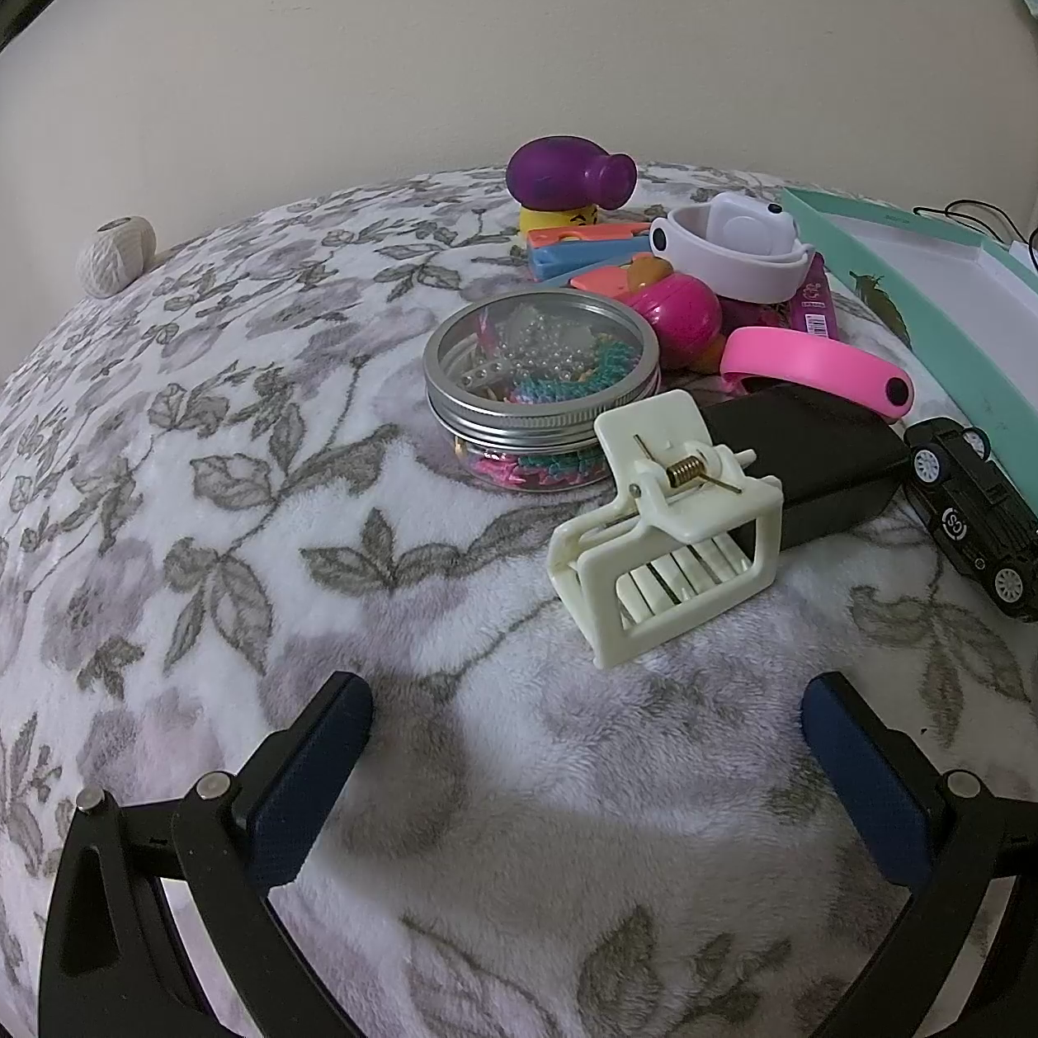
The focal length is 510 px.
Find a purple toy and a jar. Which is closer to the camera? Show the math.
Purple toy: pixel (552, 172), depth ≈ 21.9 cm
Jar: pixel (525, 369), depth ≈ 14.1 cm
Comparison: 14.1 < 21.9
Closer: jar
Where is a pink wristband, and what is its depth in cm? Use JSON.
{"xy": [785, 354], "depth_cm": 12.9}
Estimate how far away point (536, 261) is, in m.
0.217
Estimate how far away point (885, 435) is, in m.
0.123
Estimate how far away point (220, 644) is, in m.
0.116
